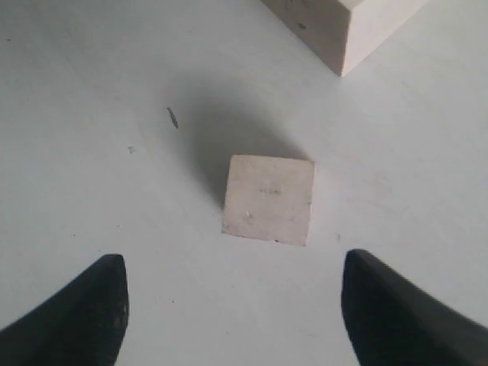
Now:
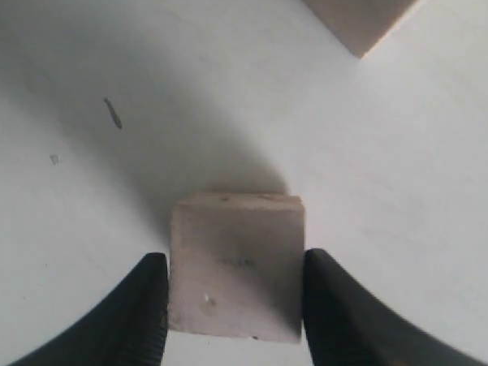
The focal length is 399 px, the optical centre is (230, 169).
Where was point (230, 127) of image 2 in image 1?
[252, 125]
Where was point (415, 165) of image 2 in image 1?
[382, 149]
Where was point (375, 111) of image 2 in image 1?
[353, 112]
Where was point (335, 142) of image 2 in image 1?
[326, 134]
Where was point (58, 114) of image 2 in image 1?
[136, 119]
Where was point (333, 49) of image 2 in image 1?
[323, 72]
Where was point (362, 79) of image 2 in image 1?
[343, 91]
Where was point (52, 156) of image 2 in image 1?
[129, 147]
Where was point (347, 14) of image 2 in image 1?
[326, 45]
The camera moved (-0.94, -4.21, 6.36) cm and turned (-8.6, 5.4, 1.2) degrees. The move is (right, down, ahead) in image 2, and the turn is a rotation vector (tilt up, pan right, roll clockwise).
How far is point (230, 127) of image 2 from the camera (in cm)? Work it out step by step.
In image 1: (252, 125)
Lens distortion: small
With the camera's turn undone = (252, 125) rotated by (8.6, -5.4, -1.2) degrees = (213, 63)
Disparity in y = 63 - 127 = -64 px
Pixels from centre = 63 - 169 = -106 px
Depth = (focal length * move down - pixels from centre * move ahead) / disparity = (399 * (-4.21) - (-106) * 6.36) / (-64) = (-1679.79 - (-674.16)) / (-64) = -1005.63 / (-64) = 15.7 cm
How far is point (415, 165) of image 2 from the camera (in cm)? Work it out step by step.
In image 1: (382, 149)
Lens distortion: small
With the camera's turn undone = (382, 149) rotated by (8.6, -5.4, -1.2) degrees = (342, 87)
Disparity in y = 87 - 165 = -78 px
Pixels from centre = 87 - 169 = -82 px
Depth = (focal length * move down - pixels from centre * move ahead) / disparity = (399 * (-4.21) - (-82) * 6.36) / (-78) = (-1679.79 - (-521.52)) / (-78) = -1158.27 / (-78) = 14.8 cm
